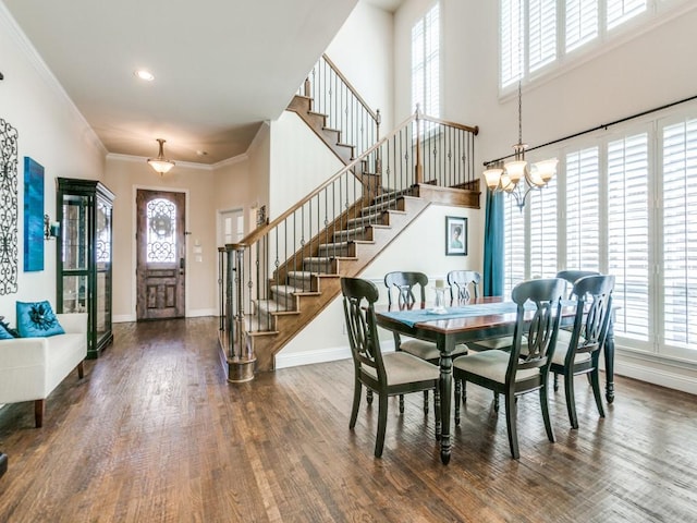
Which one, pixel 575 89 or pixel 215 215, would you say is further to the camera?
pixel 215 215

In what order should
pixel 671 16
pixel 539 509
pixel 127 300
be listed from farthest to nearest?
pixel 127 300 > pixel 671 16 > pixel 539 509

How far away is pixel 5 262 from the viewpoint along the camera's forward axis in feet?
9.72

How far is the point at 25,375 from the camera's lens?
8.13 feet

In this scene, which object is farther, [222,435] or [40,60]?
[40,60]

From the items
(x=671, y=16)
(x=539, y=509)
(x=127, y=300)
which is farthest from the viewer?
(x=127, y=300)

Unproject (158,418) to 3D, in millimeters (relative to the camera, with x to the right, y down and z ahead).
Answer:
(-1427, 1182, 2693)

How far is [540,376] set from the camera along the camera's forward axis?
2344 millimetres

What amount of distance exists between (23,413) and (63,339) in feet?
2.16

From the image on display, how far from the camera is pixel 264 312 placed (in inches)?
164

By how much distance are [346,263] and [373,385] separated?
2086 millimetres

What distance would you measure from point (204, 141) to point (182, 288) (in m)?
2.93

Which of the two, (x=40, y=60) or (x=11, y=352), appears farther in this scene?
(x=40, y=60)

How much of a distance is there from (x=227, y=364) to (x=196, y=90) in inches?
122

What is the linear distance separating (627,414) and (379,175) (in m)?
4.49

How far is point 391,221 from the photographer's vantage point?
4562 mm

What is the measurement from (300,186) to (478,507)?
176 inches

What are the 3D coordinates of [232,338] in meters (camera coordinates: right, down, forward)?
(-1.21, 0.80, 3.73)

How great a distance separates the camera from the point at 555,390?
321 cm

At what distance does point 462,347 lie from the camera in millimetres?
3107

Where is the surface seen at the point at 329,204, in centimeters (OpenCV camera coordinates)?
(-30, -91, 572)

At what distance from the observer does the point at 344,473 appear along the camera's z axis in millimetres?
2016

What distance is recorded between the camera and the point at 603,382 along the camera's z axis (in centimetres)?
348
